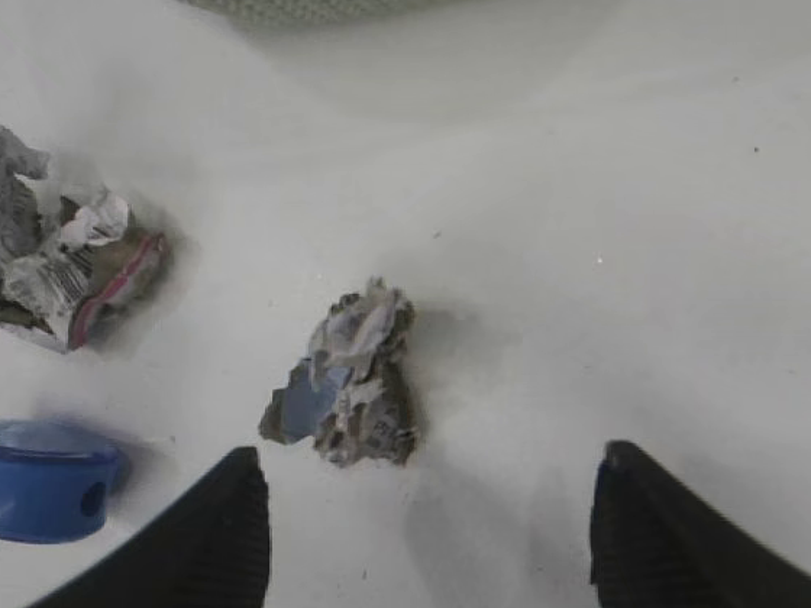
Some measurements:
Give the along-axis distance from the fingertip plane to the blue sharpener @ (32, 479).
2 cm
Whether the blue sharpener @ (32, 479) is to the gripper's right.
No
